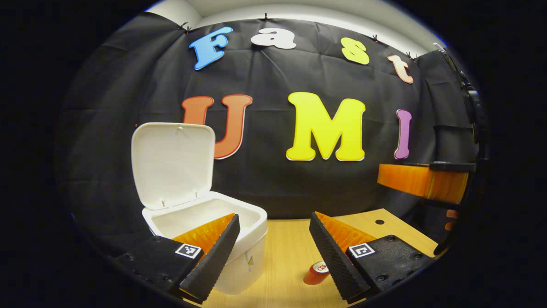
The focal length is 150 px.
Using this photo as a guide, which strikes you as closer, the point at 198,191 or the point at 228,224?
the point at 228,224

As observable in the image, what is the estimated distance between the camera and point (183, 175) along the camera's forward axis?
26.1 centimetres

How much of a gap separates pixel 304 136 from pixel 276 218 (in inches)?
16.92

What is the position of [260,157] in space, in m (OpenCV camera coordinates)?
(-0.049, 0.014, 0.545)

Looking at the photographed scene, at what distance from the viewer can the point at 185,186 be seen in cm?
27.1

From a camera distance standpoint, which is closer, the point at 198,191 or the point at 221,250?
the point at 221,250

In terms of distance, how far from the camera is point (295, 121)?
0.538m

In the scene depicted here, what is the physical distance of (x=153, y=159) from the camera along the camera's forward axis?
191 mm

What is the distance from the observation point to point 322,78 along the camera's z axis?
0.537 metres

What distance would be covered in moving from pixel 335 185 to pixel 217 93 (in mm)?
663

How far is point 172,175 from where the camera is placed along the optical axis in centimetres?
23.5

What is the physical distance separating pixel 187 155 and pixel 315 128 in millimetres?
451

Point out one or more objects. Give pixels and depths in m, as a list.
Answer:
- wooden desktop [283,262]: 0.353 m

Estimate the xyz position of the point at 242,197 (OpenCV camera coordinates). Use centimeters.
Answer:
(-12.6, 20.0, 56.0)

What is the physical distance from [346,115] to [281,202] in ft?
1.644

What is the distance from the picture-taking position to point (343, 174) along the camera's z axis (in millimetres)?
564

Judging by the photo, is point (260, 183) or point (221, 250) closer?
point (221, 250)

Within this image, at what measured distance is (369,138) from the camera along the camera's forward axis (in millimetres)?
553
